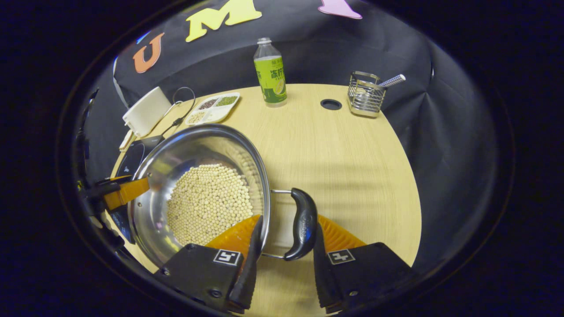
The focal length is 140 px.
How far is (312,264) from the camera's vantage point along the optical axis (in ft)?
0.45

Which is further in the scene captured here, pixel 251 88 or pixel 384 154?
pixel 251 88

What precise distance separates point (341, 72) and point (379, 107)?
0.33m

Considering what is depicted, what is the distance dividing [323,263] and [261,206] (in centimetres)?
11.3

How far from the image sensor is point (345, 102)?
339 mm

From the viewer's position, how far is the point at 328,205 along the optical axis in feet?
0.61

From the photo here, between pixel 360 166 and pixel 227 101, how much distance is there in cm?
41.2

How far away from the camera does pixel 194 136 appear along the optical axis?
0.20 meters

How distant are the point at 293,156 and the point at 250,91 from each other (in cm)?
35.4

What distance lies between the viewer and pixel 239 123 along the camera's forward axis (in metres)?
0.32

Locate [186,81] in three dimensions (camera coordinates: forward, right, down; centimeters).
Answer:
(46.3, -47.8, -45.1)

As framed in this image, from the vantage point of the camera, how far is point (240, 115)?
0.34 metres

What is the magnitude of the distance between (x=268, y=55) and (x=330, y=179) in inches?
12.18

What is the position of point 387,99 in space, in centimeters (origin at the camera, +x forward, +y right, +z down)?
(47.0, 49.6, -33.6)

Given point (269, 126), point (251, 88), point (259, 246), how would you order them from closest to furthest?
point (259, 246)
point (269, 126)
point (251, 88)

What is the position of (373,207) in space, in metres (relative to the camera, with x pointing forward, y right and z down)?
(0.173, 0.137, 0.078)

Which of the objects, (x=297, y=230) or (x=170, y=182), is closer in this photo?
(x=297, y=230)

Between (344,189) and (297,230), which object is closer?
(297,230)

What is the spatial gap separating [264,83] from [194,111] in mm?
263

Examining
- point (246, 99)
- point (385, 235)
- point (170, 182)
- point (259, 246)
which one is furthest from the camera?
point (246, 99)

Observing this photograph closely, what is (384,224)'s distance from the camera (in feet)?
0.50

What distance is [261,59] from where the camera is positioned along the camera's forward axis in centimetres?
22.6

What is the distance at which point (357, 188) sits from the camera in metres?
0.20
